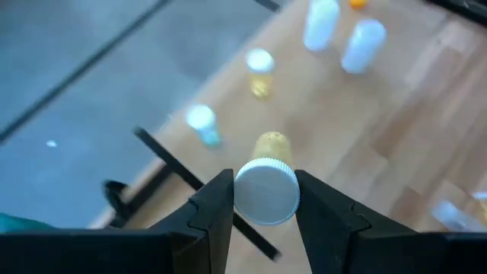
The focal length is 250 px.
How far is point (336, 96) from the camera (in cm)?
31.3
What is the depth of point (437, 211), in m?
0.381
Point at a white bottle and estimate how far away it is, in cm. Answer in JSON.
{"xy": [322, 29], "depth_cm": 30.7}
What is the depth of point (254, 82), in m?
0.298
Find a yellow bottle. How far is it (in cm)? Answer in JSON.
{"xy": [259, 58], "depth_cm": 26.5}
